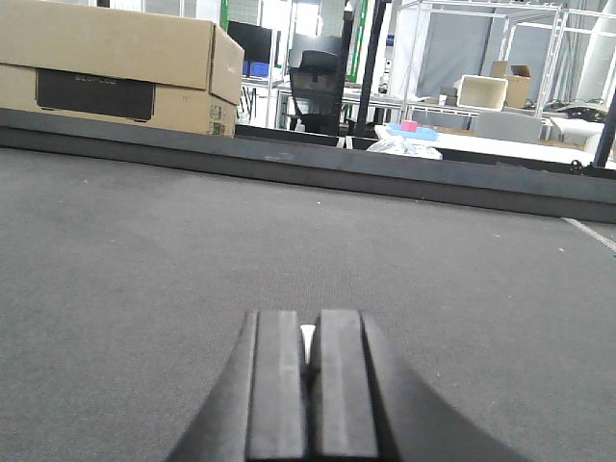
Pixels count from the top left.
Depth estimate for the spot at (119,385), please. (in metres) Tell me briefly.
The spot at (119,385) is at a depth of 0.343 metres.
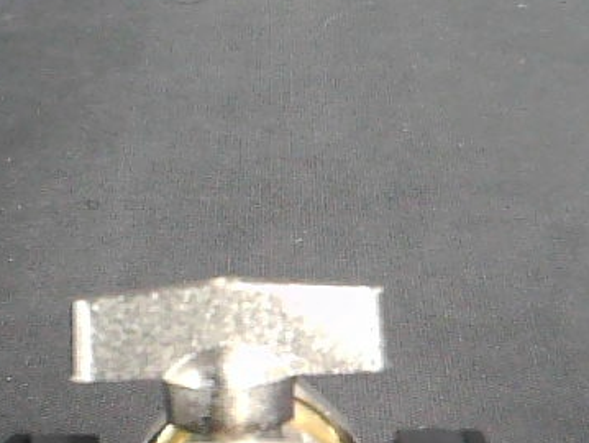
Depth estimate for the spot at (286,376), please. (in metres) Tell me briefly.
The spot at (286,376) is at a depth of 0.104 metres.
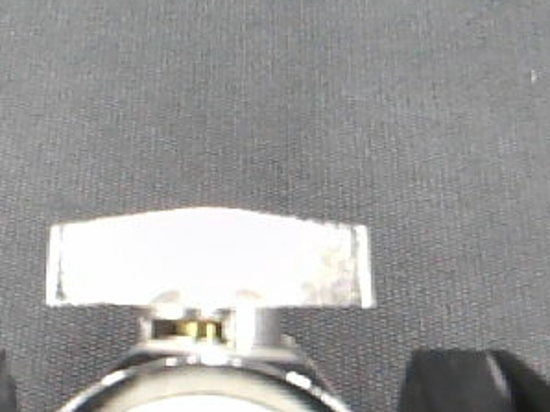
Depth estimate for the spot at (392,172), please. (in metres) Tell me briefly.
The spot at (392,172) is at a depth of 0.318 metres.
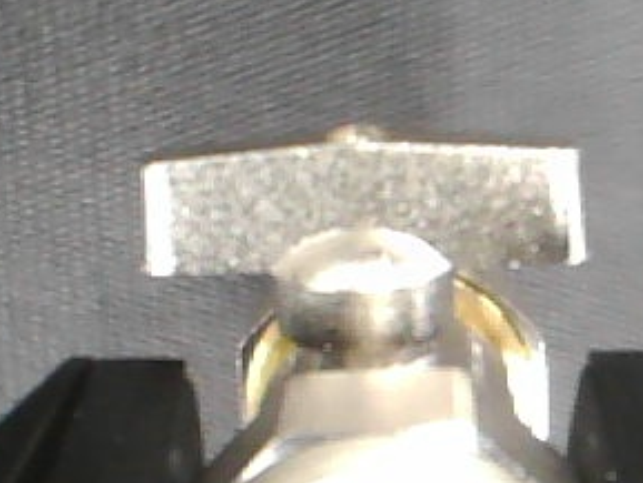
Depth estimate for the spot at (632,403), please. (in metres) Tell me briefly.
The spot at (632,403) is at a depth of 0.095 metres.
